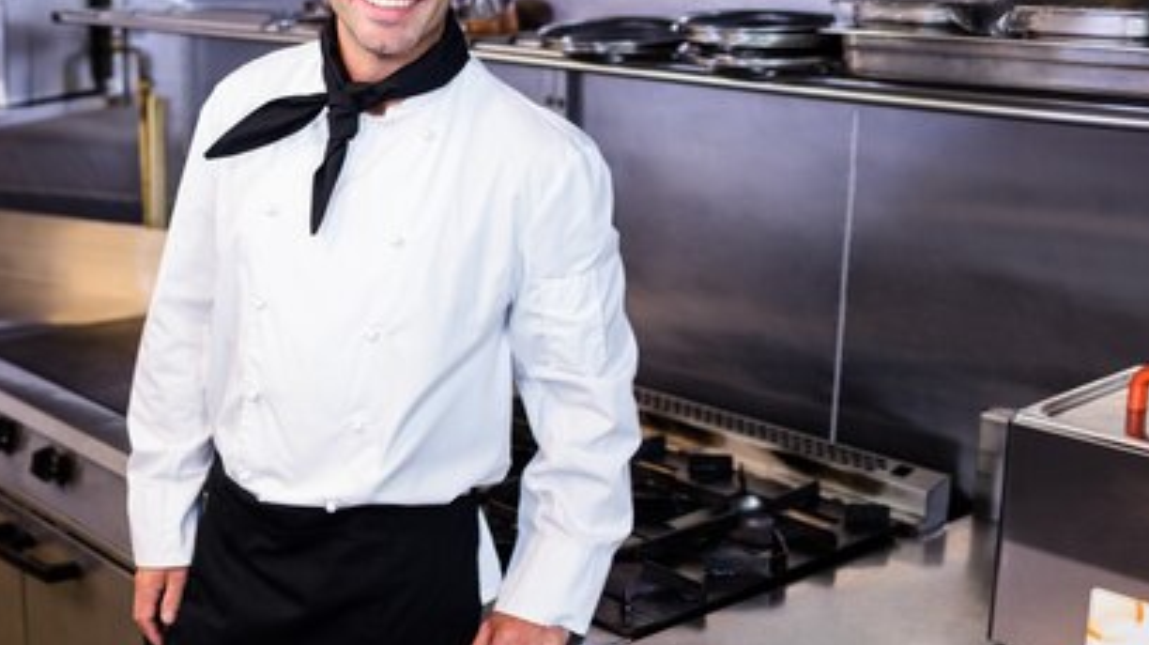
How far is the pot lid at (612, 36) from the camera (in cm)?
223.9
